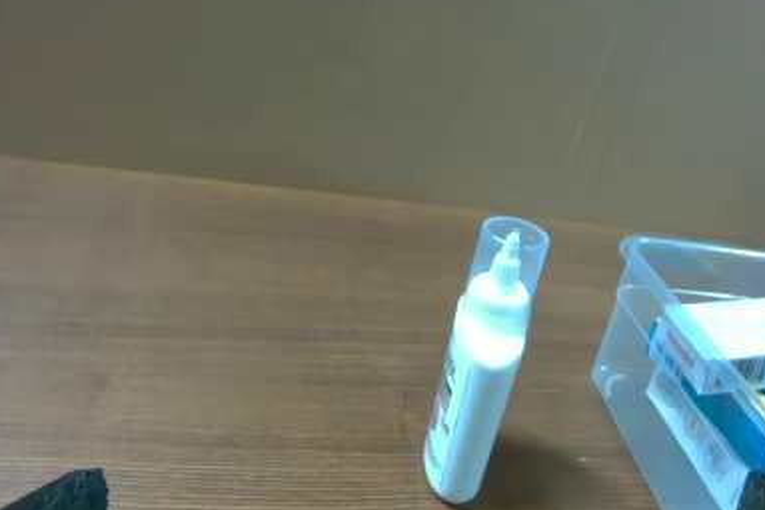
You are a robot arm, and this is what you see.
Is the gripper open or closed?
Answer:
The gripper is open, with its dark fingertips far apart at the bottom corners.
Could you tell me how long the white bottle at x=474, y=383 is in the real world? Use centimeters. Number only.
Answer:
13.9
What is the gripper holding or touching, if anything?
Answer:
Nothing
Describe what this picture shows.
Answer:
A white bottle with a pointed nozzle and a clear cap stands on a brown wood-grain surface, next to a clear plastic bin holding small boxes and a blister pack.
